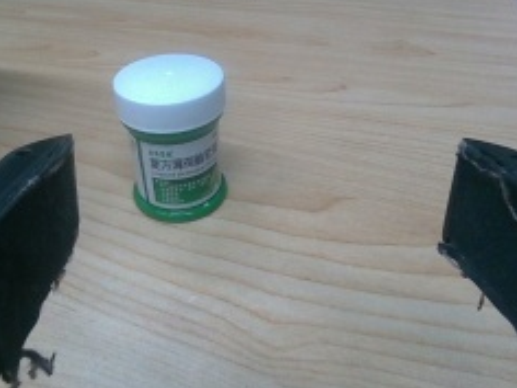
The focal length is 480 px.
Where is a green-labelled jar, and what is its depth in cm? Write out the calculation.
Location: (167, 84)
Endpoints: (165, 56), (188, 219)
Size in pixels = sqrt((188 - 165)**2 + (219 - 56)**2) = 165 px
Real size ~ 6.4 cm
Distance = focal length * real size / size in pixels = 480 * 6.4 / 165 = 18.6 cm
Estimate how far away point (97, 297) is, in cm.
16.0
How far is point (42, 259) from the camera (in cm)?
8.2
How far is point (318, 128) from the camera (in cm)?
24.2
